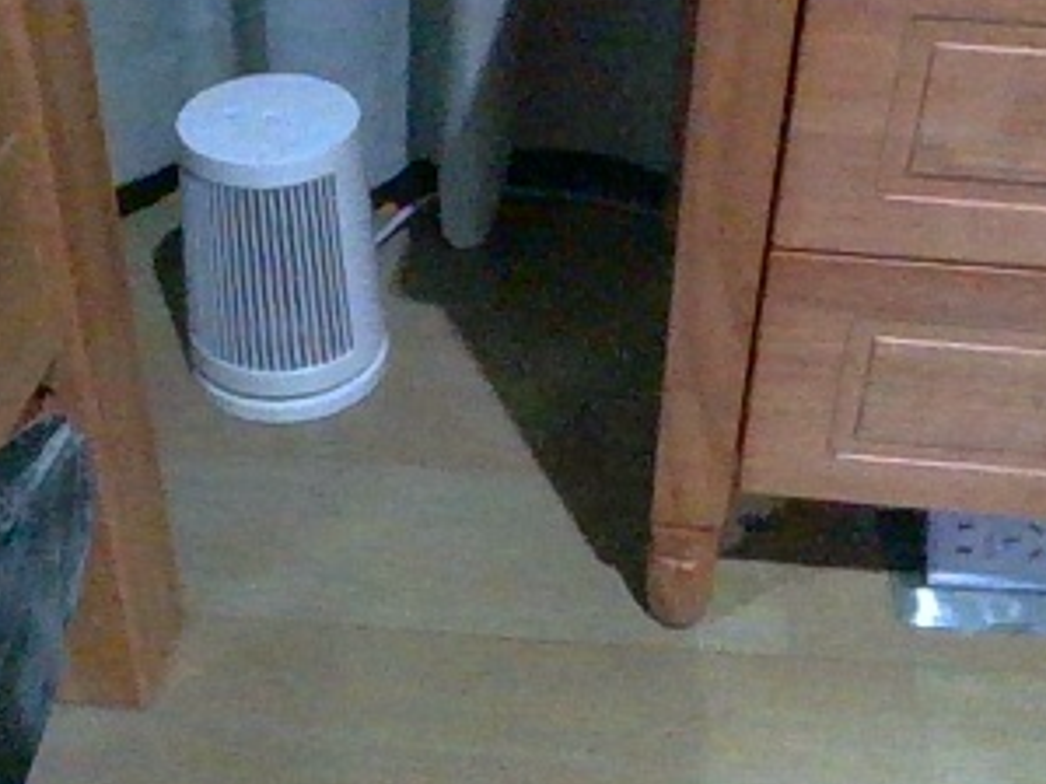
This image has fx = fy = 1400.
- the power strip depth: 31.4 in
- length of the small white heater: 9.0 in
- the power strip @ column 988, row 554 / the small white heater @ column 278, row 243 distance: 18.0 in
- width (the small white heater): 4.8 in
